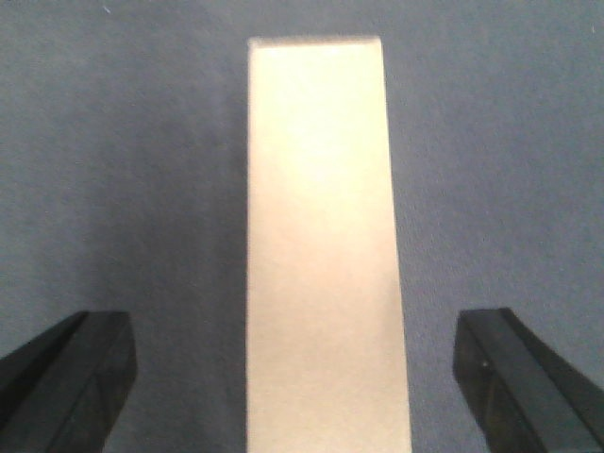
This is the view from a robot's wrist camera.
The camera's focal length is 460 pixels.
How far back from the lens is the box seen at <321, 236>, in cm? 15.9 cm.
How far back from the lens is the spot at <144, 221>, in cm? 29.5 cm.
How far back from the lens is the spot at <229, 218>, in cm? 30.0 cm.
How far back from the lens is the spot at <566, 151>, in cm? 33.5 cm.
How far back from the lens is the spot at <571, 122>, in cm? 34.0 cm.
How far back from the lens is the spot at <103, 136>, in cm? 31.4 cm.
